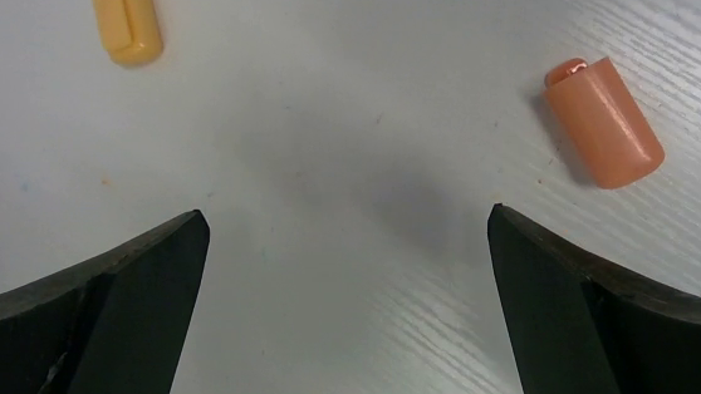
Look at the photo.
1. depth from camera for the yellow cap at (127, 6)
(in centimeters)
20.4 cm
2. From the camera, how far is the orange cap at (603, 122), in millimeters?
159 mm
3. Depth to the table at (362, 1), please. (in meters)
0.191 m
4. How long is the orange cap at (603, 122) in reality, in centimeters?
4.6 cm
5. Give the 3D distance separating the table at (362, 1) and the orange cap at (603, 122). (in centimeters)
9.7 cm
